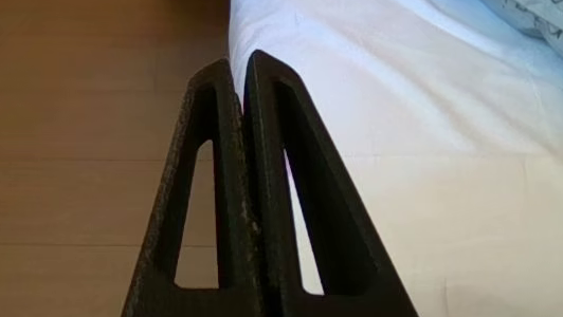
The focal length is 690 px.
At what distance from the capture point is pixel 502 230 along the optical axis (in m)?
0.526

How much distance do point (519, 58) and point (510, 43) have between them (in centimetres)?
2.2

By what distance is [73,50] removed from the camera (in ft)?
5.096

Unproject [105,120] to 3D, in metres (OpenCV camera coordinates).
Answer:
(-0.371, -0.081, 1.407)

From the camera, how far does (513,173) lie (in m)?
0.559

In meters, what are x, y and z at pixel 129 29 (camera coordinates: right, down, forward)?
(-0.370, -0.320, 1.625)

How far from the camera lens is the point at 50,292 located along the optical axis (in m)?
1.121

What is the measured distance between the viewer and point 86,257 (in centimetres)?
117.8

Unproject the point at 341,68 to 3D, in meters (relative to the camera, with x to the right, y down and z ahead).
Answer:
(0.054, -0.085, 0.637)

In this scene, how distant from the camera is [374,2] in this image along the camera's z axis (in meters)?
0.710

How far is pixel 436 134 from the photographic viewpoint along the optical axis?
22.91 inches

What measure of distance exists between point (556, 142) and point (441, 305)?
18.1 cm

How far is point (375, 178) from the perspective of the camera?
0.550m

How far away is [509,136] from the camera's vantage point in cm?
58.5

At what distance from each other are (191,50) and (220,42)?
0.254ft

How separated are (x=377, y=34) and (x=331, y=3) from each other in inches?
2.58

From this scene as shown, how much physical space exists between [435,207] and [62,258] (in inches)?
32.12
